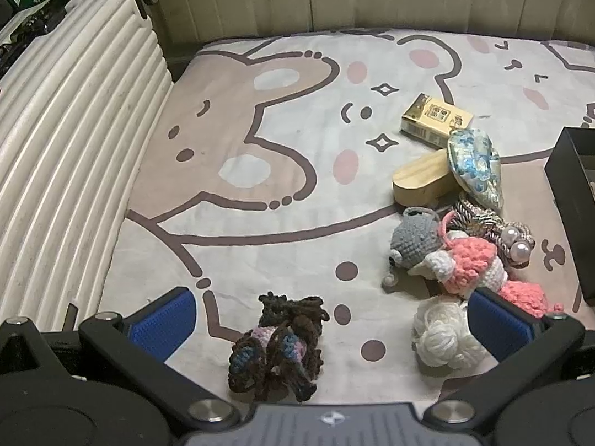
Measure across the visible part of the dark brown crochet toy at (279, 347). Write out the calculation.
Actual size ≈ 7.0 cm
Edges: (235, 341), (321, 353)
Size in the image = √((321 - 235)² + (353 - 341)²) = 87 px
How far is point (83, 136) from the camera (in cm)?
39.2
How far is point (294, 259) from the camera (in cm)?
40.5
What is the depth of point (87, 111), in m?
0.397
